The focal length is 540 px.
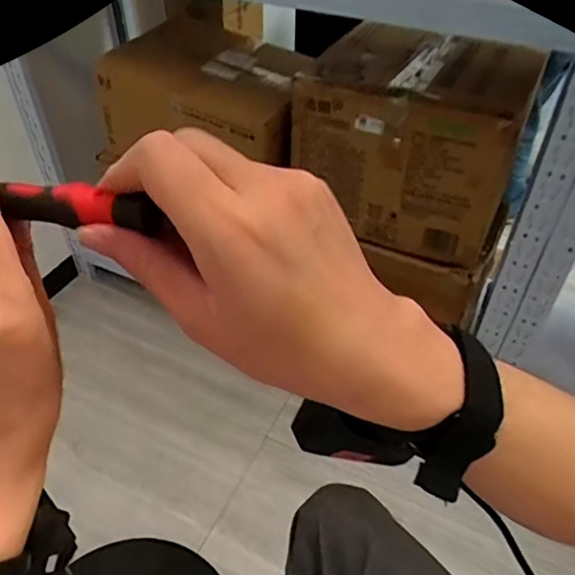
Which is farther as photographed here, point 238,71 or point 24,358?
point 238,71

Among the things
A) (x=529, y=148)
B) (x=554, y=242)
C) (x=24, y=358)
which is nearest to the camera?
(x=24, y=358)

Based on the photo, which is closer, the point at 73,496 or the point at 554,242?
the point at 554,242

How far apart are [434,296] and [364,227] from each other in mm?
186

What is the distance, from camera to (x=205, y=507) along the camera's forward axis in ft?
3.733

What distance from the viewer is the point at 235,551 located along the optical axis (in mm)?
1071

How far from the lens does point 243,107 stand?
0.985m

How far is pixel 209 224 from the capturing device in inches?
6.98

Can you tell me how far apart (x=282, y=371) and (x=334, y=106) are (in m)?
0.791

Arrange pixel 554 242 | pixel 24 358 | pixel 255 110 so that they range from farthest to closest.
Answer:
pixel 255 110
pixel 554 242
pixel 24 358

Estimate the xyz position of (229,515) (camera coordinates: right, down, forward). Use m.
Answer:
(-0.122, 0.475, 1.123)

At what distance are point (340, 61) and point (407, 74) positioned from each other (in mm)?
132

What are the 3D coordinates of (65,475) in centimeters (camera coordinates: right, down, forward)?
(-49.5, 41.8, 119.9)

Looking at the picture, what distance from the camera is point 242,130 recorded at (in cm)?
97.1

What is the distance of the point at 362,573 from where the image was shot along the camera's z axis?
1.972ft

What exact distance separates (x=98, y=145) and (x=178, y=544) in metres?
0.872

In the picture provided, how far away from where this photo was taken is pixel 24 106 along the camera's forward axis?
128.2 cm

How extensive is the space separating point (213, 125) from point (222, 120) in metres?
0.020

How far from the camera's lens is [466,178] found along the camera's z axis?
2.812 ft

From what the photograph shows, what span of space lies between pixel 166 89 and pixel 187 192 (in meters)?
0.924

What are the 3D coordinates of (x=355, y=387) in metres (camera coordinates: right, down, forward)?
(0.027, 0.039, 0.211)

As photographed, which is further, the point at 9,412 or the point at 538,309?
the point at 538,309

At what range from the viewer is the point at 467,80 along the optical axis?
87.4 cm
